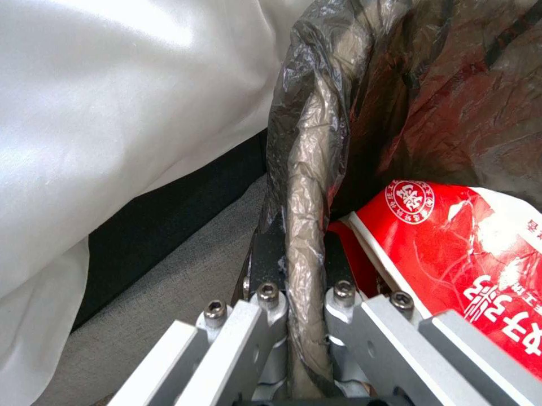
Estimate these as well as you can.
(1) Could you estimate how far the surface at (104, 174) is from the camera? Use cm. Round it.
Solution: The surface at (104, 174) has a depth from the camera of 15 cm.
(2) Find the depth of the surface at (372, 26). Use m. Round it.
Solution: The surface at (372, 26) has a depth from the camera of 0.12 m.
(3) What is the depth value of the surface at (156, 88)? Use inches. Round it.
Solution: The surface at (156, 88) sits 6 in from the camera.
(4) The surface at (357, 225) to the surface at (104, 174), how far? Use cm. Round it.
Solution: The vector from the surface at (357, 225) to the surface at (104, 174) has a length of 15 cm.
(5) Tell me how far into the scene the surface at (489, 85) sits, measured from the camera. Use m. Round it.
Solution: Looking through the camera, the surface at (489, 85) is about 0.16 m away.
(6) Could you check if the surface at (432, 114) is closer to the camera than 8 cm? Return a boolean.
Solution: false
